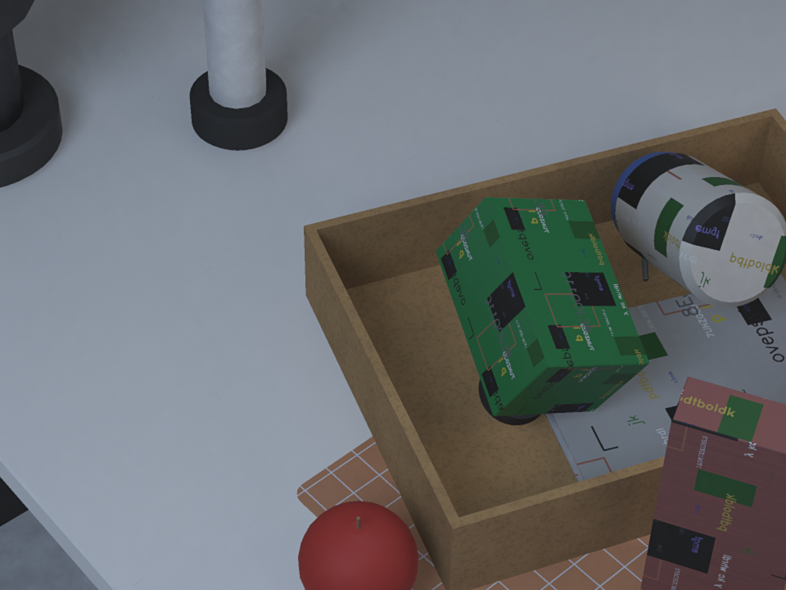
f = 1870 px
ok so point 251,263 and the box located at 540,306, which one is further away from the camera in this shot
(1) point 251,263
(2) the box located at 540,306
(1) point 251,263
What's the length of the vector from the box located at 540,306 to the jar located at 700,228?
(1) 0.68 metres
(2) 0.31 metres
(3) 0.14 metres
(3) 0.14 metres
what depth is the jar located at 700,228 at
(1) 0.53 metres
(2) 1.33 metres
(3) 0.84 metres
(4) 0.34 metres
(2) 1.33 metres
Compare point 610,223 with point 354,543: which one is closer to the camera?
(1) point 354,543
(2) point 610,223
(1) point 354,543
Need depth of point 584,239 from the camera.
(1) 0.84 metres
(2) 0.53 metres
(3) 2.12 metres
(4) 1.33 metres
(4) 1.33 metres
i need the depth for point 664,427
(1) 1.35 metres
(2) 4.25 metres
(3) 2.90 metres
(4) 1.97 metres
(1) 1.35 metres
How far does point 605,421 lie from the point of view of this shot?
(1) 1.35 metres
(2) 0.74 metres
(3) 4.51 metres
(4) 2.47 metres
(1) 1.35 metres
What's the distance between point 584,239 and point 605,421?
(1) 0.13 metres
(2) 0.09 metres
(1) 0.13 metres
